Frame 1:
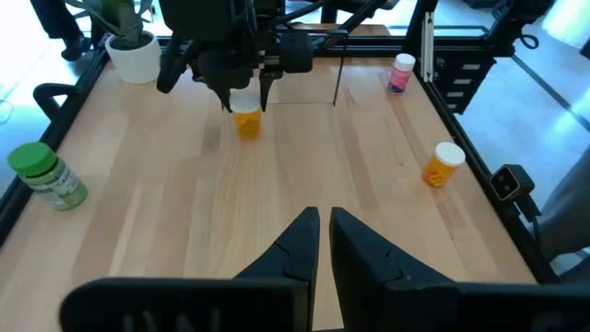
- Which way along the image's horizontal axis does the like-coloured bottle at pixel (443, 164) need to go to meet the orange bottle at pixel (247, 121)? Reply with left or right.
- left
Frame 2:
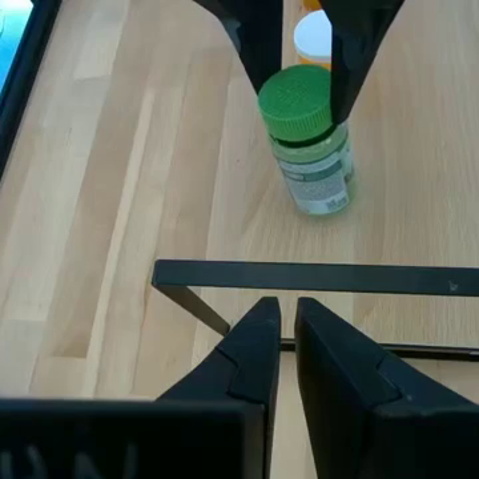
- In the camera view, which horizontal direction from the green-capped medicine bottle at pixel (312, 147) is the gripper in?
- left
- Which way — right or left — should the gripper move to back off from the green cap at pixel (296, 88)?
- left
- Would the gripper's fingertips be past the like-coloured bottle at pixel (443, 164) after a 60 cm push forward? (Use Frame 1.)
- yes
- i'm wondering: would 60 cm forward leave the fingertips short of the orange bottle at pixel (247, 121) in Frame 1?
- no
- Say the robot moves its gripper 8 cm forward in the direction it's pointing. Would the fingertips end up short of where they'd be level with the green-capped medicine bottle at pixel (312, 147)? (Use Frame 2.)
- yes
